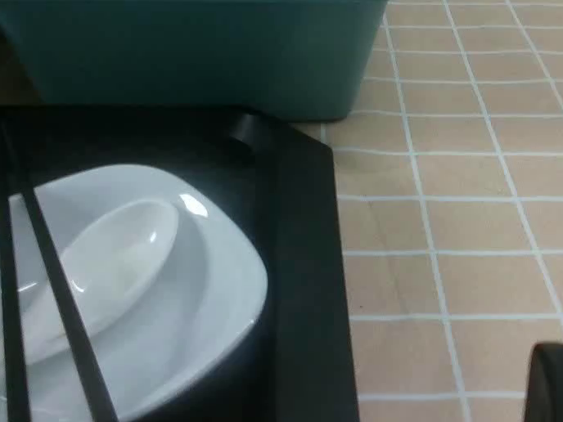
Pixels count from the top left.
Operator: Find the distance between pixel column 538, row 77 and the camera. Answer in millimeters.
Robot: Depth: 450 mm.
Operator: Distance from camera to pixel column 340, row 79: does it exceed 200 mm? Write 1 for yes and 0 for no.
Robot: 1
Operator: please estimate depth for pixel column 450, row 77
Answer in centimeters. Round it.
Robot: Around 45 cm.
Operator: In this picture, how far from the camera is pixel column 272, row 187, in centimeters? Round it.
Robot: About 32 cm from the camera.
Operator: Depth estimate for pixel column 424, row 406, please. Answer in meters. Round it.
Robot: 0.27 m from the camera.
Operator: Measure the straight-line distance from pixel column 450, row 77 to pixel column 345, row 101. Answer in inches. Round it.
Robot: My estimate is 3 in.
